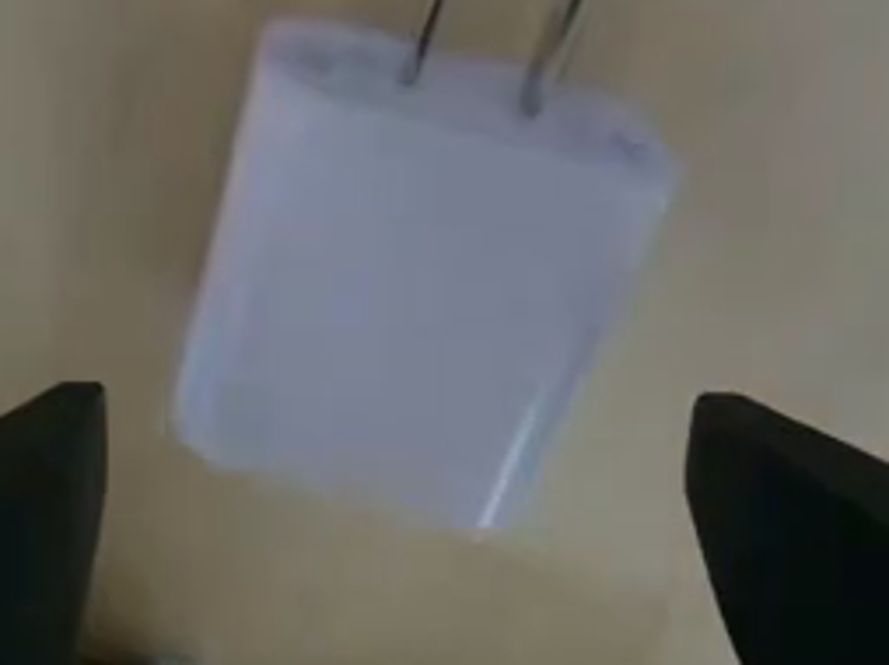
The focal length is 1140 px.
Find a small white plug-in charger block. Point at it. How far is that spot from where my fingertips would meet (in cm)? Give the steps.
Where the fingertips would meet: pixel (392, 437), depth: about 11.0 cm
Small white plug-in charger block: pixel (421, 274), depth: about 10.8 cm
Ahead = object depth - fingertip depth = 10.8 - 11.0 = -0.2 cm
Right of the fingertips: about 0.3 cm
Down from the fingertips: about -1.6 cm
Distance = sqrt(ahead^2 + right^2 + down^2) = sqrt((-0.2)^2 + 0.3^2 + (-1.6)^2) = 1.6 cm
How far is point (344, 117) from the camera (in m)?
0.10
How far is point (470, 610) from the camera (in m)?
0.16
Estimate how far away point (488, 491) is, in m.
0.12
